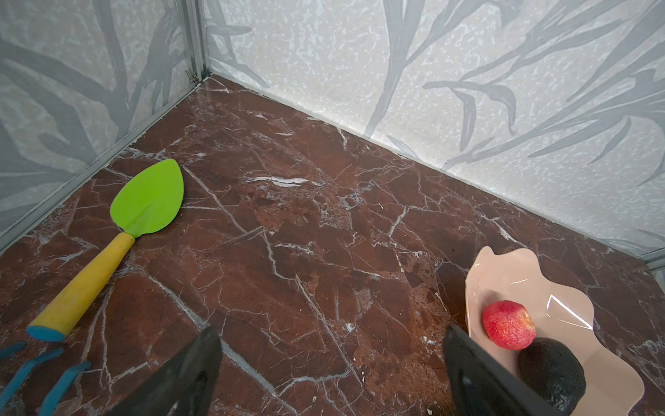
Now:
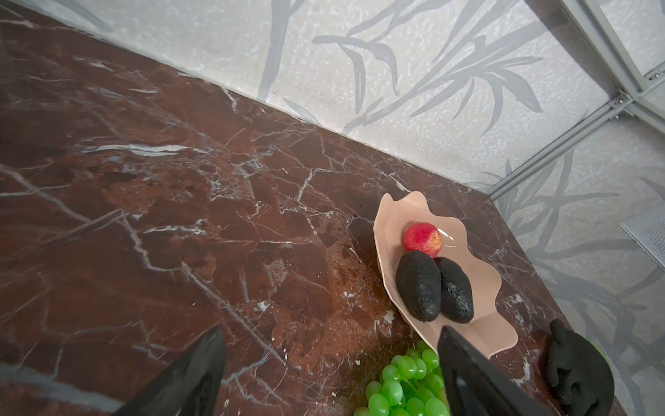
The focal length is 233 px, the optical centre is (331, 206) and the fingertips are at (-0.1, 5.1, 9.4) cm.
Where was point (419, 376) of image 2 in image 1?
out of view
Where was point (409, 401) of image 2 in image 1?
out of view
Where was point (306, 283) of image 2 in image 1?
[387, 317]
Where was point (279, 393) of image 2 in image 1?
[354, 409]
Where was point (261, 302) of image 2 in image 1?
[348, 323]
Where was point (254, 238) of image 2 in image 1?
[348, 265]
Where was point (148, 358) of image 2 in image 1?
[269, 342]
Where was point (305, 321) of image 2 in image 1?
[383, 353]
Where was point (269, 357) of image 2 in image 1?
[350, 374]
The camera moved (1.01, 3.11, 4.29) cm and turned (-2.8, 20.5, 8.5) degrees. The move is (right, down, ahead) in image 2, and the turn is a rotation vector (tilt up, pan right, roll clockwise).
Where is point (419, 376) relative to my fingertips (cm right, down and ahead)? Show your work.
Same point in image 1: out of view, so can't triangulate
Estimated depth ≈ 24.2 cm
Right of the camera ≈ 9.2 cm
Down from the camera ≈ 16.5 cm
Offset = (right, down, depth) - fingertips = (9.2, 16.5, 24.2) - (-0.1, 5.1, 9.4) = (9.3, 11.4, 14.8) cm
Would the fingertips close on that exact spot? no
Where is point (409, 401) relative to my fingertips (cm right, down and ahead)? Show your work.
Same point in image 1: out of view, so can't triangulate
Estimated depth ≈ 22.3 cm
Right of the camera ≈ 7.4 cm
Down from the camera ≈ 17.4 cm
Offset = (right, down, depth) - fingertips = (7.4, 17.4, 22.3) - (-0.1, 5.1, 9.4) = (7.5, 12.3, 12.9) cm
Would the fingertips close on that exact spot? no
